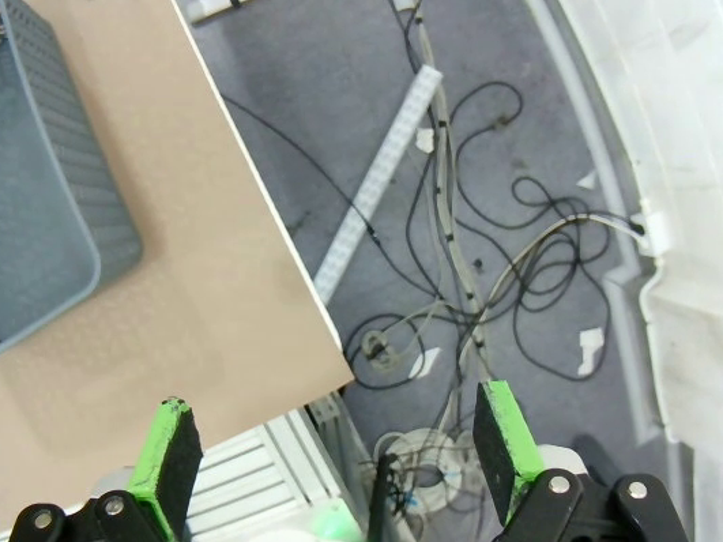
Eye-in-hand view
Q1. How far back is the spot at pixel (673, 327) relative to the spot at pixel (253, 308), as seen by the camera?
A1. 0.84 meters, approximately.

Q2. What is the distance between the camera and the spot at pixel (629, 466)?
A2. It's 1.59 meters away.

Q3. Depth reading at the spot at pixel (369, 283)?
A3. I'd say 1.37 meters.

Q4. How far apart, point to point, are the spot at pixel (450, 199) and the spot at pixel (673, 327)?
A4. My estimate is 0.78 meters.

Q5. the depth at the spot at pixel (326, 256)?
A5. Approximately 1.34 meters.

